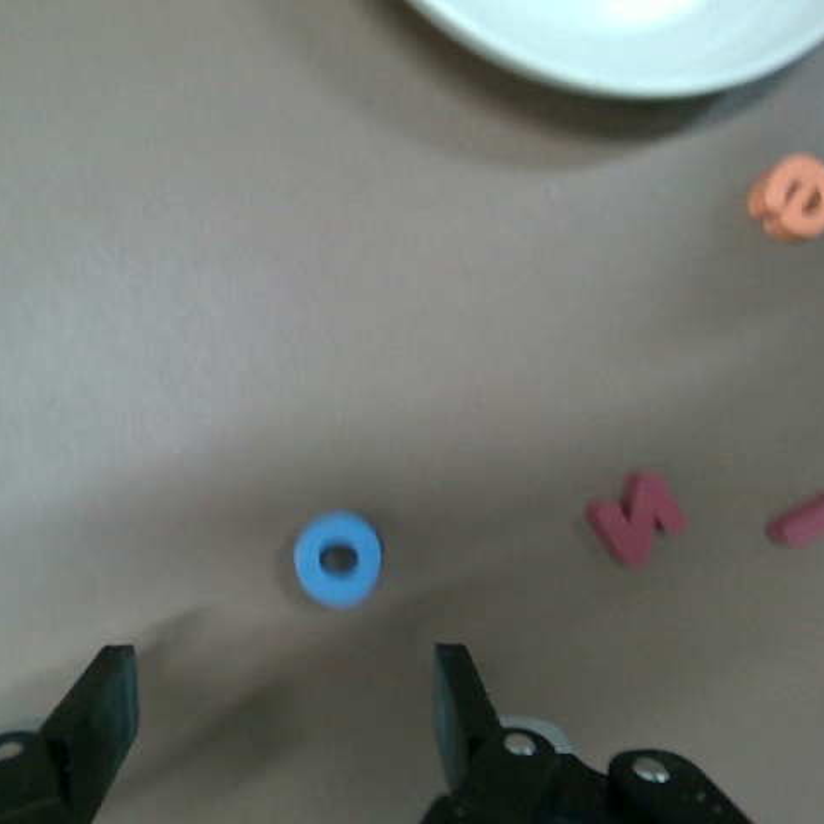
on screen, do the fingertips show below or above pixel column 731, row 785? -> Above
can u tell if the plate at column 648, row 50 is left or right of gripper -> Right
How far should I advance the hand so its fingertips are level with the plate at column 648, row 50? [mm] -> 51 mm
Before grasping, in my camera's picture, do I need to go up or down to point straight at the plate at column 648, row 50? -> Up
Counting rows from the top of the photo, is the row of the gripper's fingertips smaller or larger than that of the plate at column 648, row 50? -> Larger
